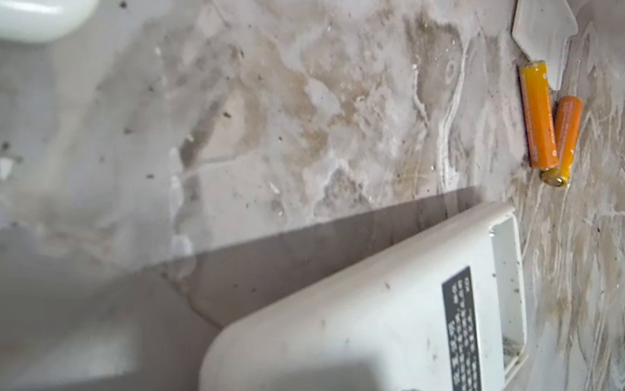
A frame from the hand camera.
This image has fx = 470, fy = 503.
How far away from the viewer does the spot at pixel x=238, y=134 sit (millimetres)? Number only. 107
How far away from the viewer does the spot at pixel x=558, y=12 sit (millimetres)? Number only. 229
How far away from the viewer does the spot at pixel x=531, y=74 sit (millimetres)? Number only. 197
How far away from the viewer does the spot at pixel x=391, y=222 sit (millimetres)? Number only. 144
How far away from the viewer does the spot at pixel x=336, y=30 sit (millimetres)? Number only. 127
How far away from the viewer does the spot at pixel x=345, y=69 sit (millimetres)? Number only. 130
